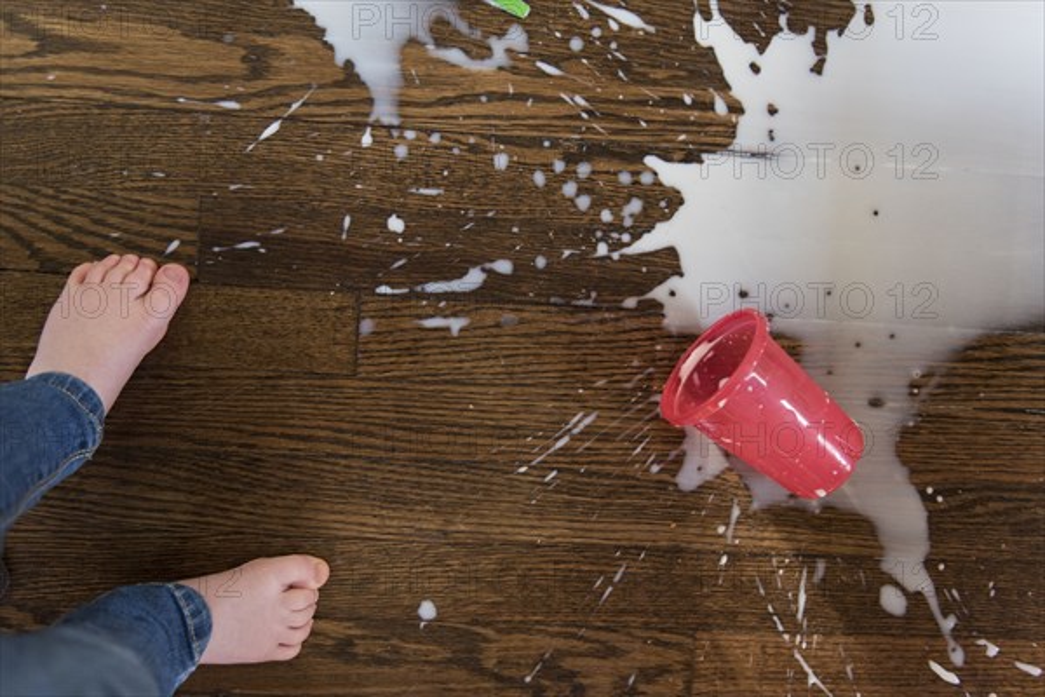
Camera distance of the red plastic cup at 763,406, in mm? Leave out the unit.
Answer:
653
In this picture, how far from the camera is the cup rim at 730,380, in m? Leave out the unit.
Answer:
0.640
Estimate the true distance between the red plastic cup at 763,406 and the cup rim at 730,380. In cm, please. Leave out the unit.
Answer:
2.7
